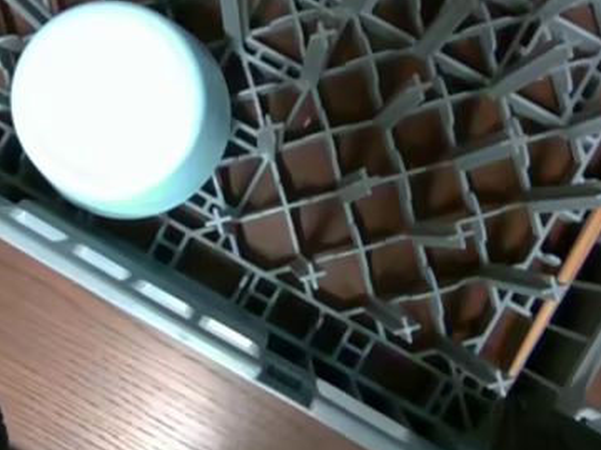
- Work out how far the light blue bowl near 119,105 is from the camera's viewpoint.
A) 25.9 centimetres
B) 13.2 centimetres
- A)
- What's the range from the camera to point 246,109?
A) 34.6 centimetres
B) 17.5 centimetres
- A)
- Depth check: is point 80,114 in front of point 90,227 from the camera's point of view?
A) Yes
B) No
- A)
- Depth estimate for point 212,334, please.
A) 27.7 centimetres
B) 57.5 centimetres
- A)
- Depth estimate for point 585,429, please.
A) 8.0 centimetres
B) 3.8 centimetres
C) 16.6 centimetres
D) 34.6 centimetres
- A)
